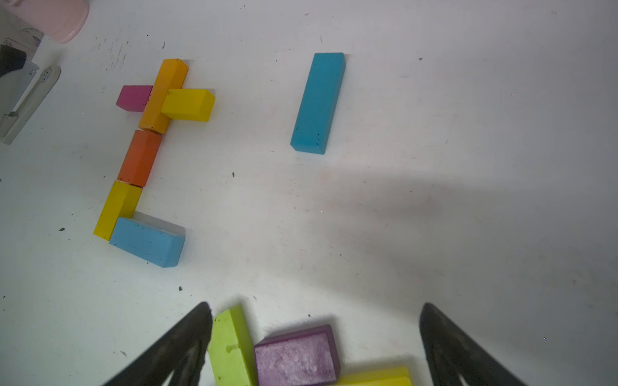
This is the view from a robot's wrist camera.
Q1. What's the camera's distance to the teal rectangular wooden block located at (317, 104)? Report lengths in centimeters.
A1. Around 19.3 cm.

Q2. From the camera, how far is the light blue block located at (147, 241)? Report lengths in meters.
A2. Close to 0.215 m.

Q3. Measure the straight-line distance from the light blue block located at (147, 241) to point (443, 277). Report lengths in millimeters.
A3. Straight line: 262 mm.

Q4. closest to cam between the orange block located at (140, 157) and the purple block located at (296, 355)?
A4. That would be the purple block.

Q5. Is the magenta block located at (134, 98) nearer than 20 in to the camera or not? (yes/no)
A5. yes

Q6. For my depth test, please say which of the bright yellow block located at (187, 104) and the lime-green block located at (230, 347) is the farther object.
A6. Looks like the bright yellow block.

